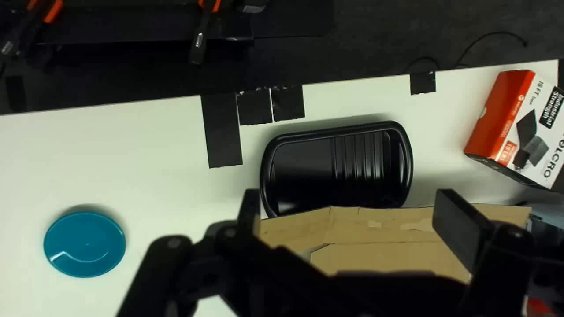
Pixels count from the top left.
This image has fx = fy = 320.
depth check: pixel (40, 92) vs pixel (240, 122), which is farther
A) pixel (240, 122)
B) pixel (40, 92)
B
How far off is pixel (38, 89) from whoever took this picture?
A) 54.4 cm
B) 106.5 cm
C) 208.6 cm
B
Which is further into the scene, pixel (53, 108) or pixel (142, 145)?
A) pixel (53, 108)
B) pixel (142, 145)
A
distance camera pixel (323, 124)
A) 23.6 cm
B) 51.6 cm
B
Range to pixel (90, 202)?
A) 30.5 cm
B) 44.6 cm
B
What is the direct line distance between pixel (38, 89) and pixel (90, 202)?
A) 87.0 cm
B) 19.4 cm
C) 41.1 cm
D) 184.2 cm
A
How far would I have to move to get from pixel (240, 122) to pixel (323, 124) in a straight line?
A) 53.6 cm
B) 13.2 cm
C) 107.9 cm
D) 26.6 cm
B
